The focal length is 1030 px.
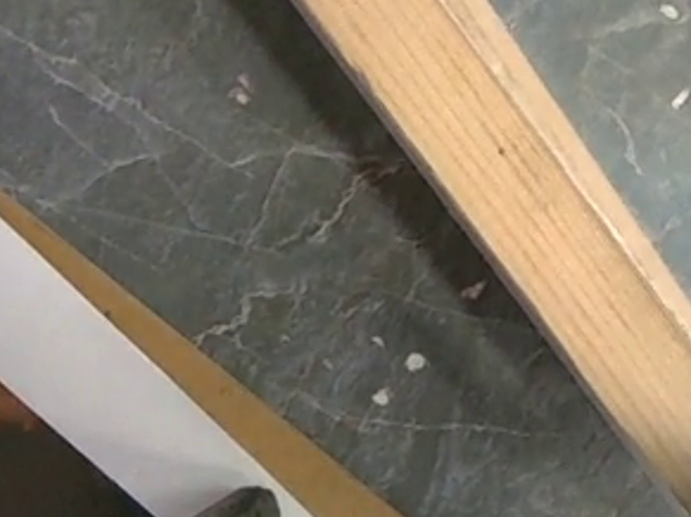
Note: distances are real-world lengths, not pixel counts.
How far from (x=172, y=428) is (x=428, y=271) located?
4.2 centimetres

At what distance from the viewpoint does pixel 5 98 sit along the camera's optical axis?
143 millimetres

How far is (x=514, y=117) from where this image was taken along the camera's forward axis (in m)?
0.123

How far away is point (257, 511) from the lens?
5.39 inches

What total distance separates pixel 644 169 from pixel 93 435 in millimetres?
87

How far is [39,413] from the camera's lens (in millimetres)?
146

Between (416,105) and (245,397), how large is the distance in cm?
5.3

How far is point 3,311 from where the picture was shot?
5.61 inches

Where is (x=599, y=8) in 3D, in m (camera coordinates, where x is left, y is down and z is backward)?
(-0.036, -0.035, -0.145)

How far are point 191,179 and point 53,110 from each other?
19 millimetres

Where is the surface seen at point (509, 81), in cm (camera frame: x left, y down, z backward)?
(-2.0, -2.1, -12.3)

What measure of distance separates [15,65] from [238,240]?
35mm

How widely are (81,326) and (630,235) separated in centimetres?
7.4

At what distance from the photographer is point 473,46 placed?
0.399 feet

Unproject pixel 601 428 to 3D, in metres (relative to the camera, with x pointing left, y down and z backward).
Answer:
(-0.041, 0.027, -0.158)

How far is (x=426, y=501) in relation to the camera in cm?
15.8

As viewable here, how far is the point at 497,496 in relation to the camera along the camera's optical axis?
0.159m

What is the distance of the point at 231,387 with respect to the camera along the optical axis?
0.151 m
